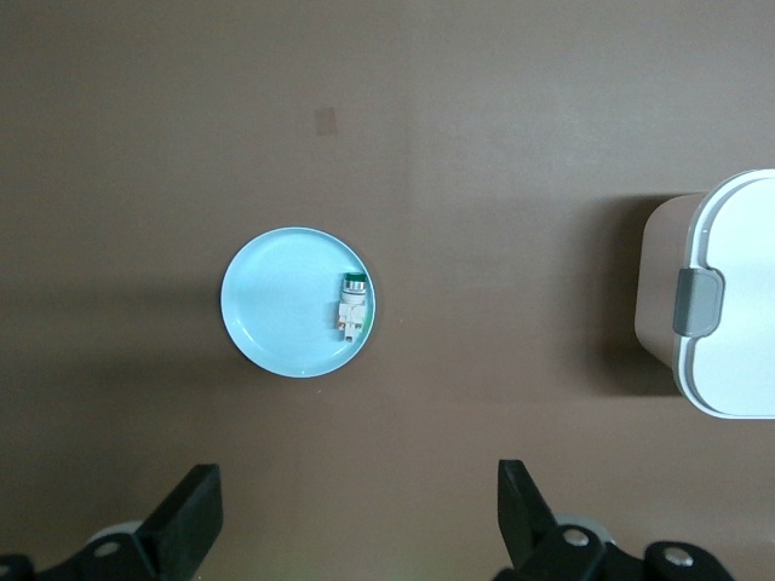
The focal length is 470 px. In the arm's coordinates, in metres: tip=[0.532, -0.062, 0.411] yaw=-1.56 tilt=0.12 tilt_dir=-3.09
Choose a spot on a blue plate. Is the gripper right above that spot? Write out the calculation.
Blue plate: at (281, 291)
Spot straight below the gripper: (381, 276)
Error right in the picture ≈ -0.123 m
Error up in the picture ≈ -0.016 m
Picture right, in the arm's axes = (cos(yaw), sin(yaw)) = (cos(-1.56), sin(-1.56)) = (0.011, -1.000)
Picture up, in the arm's axes = (-sin(yaw), cos(yaw)) = (1.000, 0.011)
Move = error right * picture right + error up * picture up = -0.123 * (0.011, -1.000) + (-0.016) * (1.000, 0.011) = (-0.017, 0.123) m
New position = tip + move = (0.532, -0.062) + (-0.017, 0.123) = (0.515, 0.061) m
Length of the move = sqrt((-0.017)^2 + 0.123^2) = 0.124 m
Lined up (within 0.02 m)? 0.124 >= 0.02, so no
